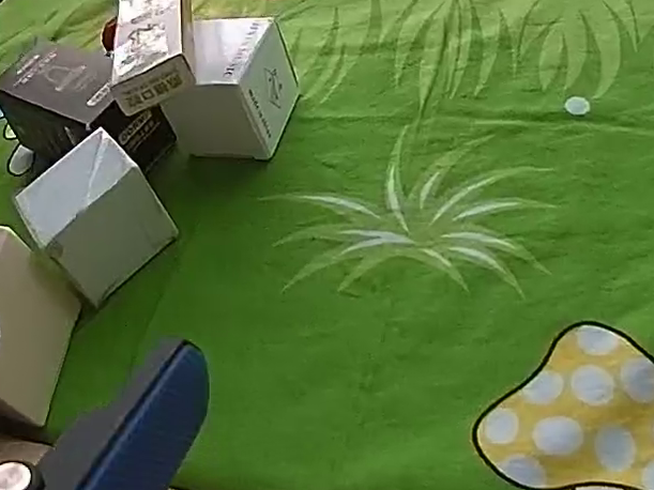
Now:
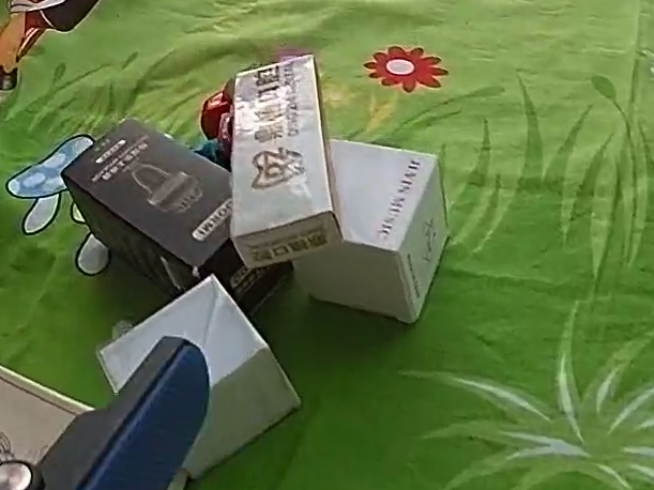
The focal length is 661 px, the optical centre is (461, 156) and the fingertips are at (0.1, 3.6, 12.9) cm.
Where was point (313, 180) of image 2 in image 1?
[170, 39]
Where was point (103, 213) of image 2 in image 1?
[20, 108]
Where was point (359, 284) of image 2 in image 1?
[219, 128]
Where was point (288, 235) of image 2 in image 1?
[151, 79]
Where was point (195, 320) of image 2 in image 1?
[84, 160]
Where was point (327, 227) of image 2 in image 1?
[179, 69]
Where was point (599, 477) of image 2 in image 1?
[423, 259]
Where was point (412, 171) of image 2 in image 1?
[253, 30]
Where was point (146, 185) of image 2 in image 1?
[54, 80]
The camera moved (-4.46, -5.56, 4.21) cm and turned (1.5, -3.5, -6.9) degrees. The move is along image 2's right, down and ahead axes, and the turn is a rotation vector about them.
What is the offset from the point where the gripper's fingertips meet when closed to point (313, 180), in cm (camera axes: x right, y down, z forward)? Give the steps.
In image 1: (170, 39)
Lens distortion: too large to triangulate
Estimated depth: about 18.7 cm
Right of the camera = (x - centre x) * depth / focal length = (313 - 461) * 18.7 / 661 = -4.2 cm
Down from the camera = (y - centre y) * depth / focal length = (180 - 156) * 18.7 / 661 = 0.7 cm
From the fingertips = (right, down, depth) - fingertips = (-4.2, 0.7, 18.7) - (0.1, 3.6, 12.9) = (-4.3, -2.9, 5.8) cm
Between the fingers? no
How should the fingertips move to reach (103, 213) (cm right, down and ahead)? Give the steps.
In image 1: (20, 108)
Lens distortion: too large to triangulate
Estimated depth: about 20.5 cm
Right of the camera: about -12.5 cm
Down from the camera: about 2.0 cm
From the fingertips = (right, down, depth) - fingertips = (-12.5, 2.0, 20.5) - (0.1, 3.6, 12.9) = (-12.6, -1.6, 7.6) cm
Between the fingers? no
